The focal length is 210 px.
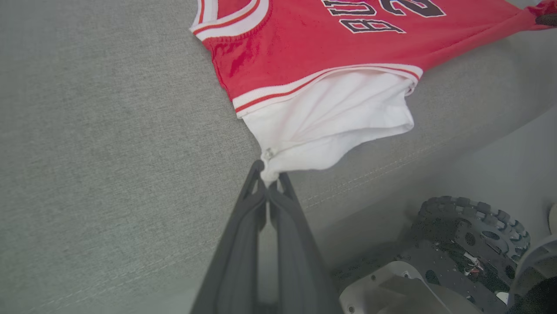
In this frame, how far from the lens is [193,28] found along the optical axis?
0.202 meters

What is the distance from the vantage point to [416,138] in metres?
0.226

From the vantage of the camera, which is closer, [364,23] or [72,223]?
[72,223]

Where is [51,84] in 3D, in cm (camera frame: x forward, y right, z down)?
(17.6, -19.7, -5.7)

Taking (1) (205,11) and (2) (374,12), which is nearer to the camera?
(1) (205,11)

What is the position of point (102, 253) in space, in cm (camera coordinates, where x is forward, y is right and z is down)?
(15.2, -12.9, 7.7)

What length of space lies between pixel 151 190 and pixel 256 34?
17.2 centimetres

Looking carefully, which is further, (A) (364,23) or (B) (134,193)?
(A) (364,23)

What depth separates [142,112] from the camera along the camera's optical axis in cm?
17.9

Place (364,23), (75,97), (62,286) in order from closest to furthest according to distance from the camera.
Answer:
(62,286) < (75,97) < (364,23)

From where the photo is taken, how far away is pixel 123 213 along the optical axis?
0.160 metres

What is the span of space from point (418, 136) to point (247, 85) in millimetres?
188

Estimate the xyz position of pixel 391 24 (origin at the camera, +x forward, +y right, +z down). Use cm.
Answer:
(24.6, 13.5, -14.7)

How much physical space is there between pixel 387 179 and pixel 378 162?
0.023 m

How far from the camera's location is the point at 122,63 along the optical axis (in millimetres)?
189

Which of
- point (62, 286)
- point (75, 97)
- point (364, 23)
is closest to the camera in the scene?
point (62, 286)

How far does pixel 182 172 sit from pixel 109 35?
0.153 meters

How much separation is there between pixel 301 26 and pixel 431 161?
20.6cm

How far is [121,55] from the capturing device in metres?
0.191

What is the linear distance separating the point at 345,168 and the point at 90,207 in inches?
8.41

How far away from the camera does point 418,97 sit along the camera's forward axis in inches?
9.36

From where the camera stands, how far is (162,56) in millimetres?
195

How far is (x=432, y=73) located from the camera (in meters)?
0.249
